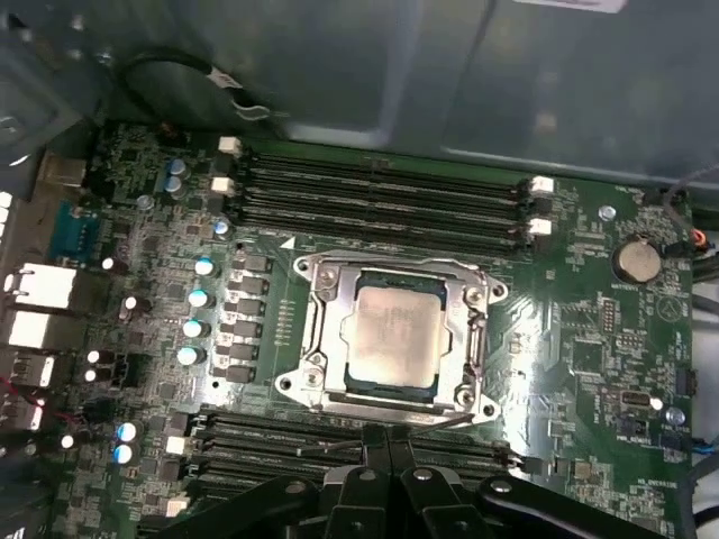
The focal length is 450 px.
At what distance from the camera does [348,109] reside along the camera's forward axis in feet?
0.653

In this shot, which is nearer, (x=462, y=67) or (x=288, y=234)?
(x=462, y=67)

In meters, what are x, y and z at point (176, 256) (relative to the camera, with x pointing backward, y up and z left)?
(-0.214, 0.009, 0.086)

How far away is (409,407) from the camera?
0.199 meters

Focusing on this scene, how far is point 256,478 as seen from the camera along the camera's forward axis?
19.5 centimetres

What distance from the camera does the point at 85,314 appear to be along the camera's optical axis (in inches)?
7.91

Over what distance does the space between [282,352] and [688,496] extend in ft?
0.620

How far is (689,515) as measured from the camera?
19.3cm

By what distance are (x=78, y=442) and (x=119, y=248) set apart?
0.291ft

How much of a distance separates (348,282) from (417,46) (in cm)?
10.1

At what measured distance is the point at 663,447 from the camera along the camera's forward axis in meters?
0.203

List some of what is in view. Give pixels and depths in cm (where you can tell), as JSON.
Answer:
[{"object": "thin bright wire", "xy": [480, 348]}, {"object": "cpu cover", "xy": [392, 271], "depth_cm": 20.8}, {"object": "green motherboard", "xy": [584, 337], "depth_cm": 21.1}]

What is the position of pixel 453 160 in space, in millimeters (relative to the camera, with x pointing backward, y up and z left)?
(-224, 58, -49)

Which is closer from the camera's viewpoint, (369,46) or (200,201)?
(369,46)

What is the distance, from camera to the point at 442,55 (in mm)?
153

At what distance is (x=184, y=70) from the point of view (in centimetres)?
17.9

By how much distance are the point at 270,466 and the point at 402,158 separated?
0.158m

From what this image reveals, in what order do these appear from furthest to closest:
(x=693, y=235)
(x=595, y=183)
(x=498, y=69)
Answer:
1. (x=595, y=183)
2. (x=693, y=235)
3. (x=498, y=69)
